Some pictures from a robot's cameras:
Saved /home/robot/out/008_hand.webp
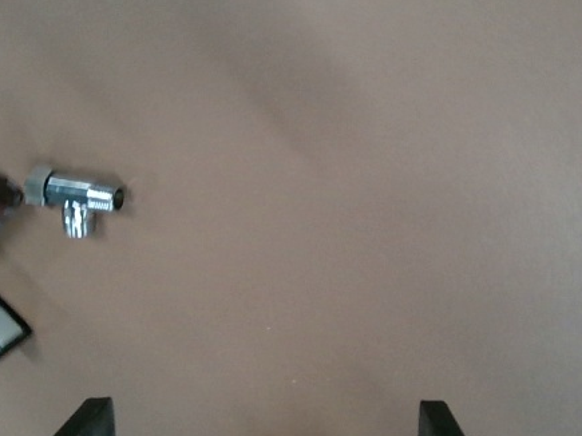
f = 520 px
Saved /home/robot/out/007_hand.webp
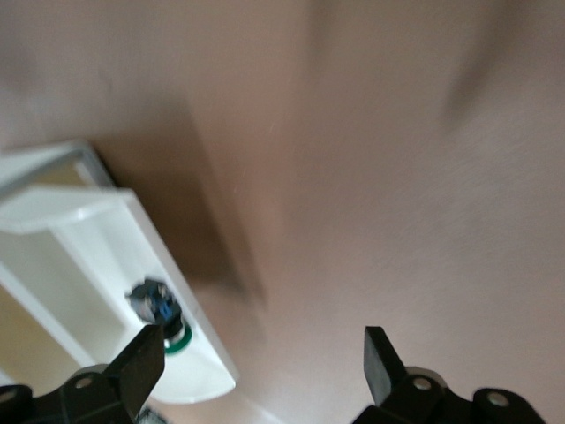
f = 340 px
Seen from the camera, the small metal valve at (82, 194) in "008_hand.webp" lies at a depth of 32.2 cm.
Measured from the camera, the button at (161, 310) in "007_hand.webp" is 34.2 cm away.
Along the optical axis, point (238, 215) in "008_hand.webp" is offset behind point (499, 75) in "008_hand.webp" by 5.3 cm.
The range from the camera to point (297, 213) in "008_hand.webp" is 31.6 cm.
